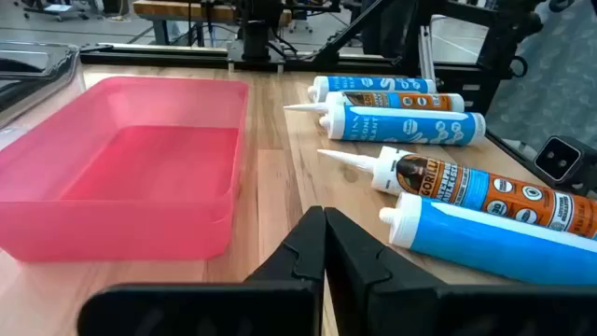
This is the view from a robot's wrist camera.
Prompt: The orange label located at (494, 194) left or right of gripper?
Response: Right.

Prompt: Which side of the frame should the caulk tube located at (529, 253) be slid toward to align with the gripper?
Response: Left.

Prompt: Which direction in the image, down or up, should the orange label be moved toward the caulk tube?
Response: Down.

